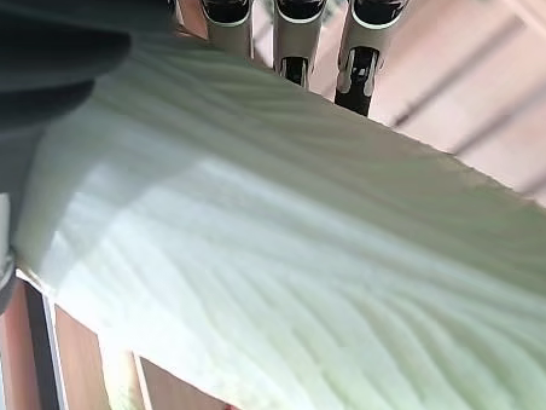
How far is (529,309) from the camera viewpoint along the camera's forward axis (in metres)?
0.078

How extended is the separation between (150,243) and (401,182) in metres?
0.057

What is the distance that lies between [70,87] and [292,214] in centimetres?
4.9

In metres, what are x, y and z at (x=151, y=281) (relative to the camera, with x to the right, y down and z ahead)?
(-0.027, 0.017, 0.084)

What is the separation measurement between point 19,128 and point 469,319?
9.1 centimetres

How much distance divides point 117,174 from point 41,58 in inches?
1.25

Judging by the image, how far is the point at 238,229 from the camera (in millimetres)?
83

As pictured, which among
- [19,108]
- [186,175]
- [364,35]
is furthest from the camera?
[364,35]

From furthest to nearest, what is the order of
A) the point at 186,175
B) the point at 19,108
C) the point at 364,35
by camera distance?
the point at 364,35 > the point at 186,175 > the point at 19,108

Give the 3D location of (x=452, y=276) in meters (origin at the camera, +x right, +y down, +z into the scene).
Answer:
(0.037, 0.015, 0.080)

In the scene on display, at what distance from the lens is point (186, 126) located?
84 millimetres

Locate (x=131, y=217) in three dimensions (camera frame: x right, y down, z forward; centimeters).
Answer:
(-3.1, 0.3, 8.2)

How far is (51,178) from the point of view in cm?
8.3

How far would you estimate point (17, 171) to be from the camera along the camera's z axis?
0.071 m

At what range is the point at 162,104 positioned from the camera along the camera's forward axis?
0.276 ft

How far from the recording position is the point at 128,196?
8.2 cm

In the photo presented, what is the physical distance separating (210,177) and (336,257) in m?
0.032

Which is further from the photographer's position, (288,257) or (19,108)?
(288,257)

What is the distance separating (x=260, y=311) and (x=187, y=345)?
2.0cm

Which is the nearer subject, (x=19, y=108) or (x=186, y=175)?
(x=19, y=108)

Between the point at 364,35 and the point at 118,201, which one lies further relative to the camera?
the point at 364,35

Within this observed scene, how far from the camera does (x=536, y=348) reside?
0.255 ft

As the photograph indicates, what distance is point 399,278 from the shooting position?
0.083 meters
